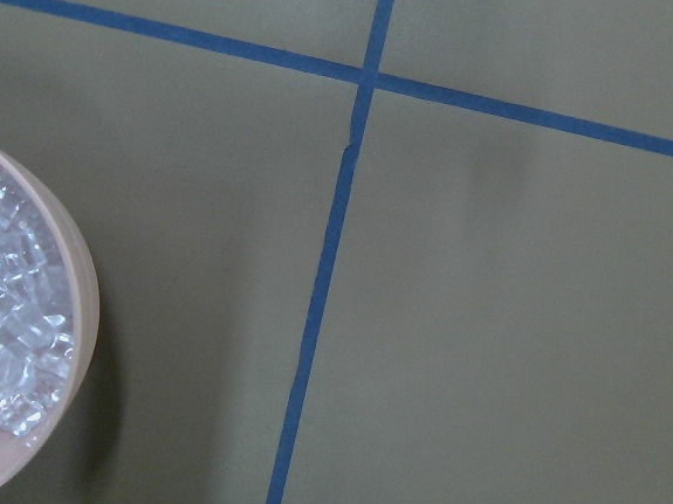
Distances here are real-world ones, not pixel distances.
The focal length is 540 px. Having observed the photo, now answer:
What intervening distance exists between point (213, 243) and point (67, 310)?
9.5cm

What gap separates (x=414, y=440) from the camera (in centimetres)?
36.0

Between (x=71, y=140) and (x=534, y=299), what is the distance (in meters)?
0.32

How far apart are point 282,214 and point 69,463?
21.6 cm

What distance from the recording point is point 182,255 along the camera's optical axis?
0.35m

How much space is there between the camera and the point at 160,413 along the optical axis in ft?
1.17

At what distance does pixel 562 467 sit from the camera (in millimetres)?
363

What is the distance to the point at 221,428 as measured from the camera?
1.170 feet

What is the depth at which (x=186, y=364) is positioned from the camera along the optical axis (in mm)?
354

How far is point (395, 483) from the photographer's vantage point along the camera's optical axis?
361 millimetres

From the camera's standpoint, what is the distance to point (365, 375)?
0.36 meters

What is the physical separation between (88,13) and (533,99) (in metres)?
0.29

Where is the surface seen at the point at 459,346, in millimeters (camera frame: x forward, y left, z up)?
(357, -81, -63)

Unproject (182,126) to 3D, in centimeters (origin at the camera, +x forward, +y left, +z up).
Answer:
(34.4, 9.8, 7.9)

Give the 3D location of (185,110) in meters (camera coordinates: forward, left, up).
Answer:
(0.344, 0.096, 0.090)

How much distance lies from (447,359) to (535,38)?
0.21 meters

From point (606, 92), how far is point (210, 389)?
322mm

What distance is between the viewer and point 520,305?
0.36 m
